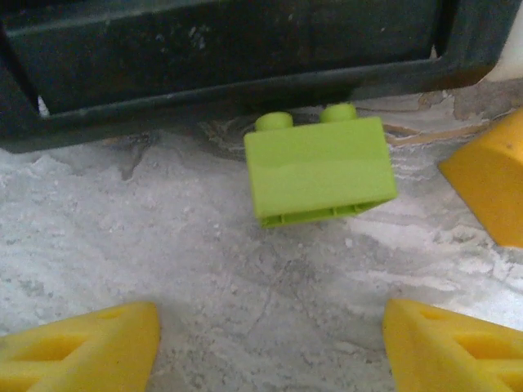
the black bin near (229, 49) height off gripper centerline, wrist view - Up by 7.1cm
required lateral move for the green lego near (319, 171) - Right
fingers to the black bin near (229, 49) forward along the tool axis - 0.7cm
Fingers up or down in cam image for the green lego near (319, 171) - Up
